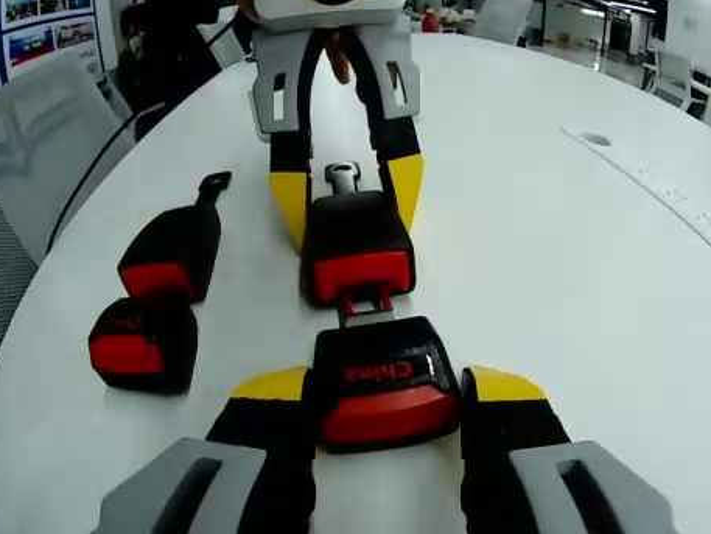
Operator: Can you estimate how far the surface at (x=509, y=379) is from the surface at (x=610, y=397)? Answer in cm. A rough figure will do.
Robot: 7 cm
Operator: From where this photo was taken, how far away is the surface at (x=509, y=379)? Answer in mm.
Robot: 95 mm
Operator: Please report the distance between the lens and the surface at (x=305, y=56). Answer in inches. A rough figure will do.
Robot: 6 in
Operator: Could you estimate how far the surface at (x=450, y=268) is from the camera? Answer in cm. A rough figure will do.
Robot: 17 cm
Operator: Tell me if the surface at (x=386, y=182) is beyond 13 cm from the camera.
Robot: yes
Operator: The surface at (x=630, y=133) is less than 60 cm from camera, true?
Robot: yes
